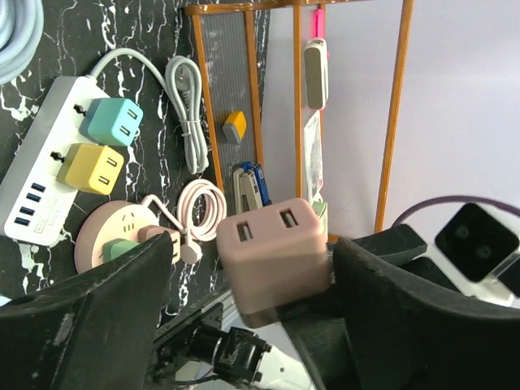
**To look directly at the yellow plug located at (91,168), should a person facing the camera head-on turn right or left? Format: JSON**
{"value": "right"}

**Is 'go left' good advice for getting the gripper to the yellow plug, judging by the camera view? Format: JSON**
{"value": "yes"}

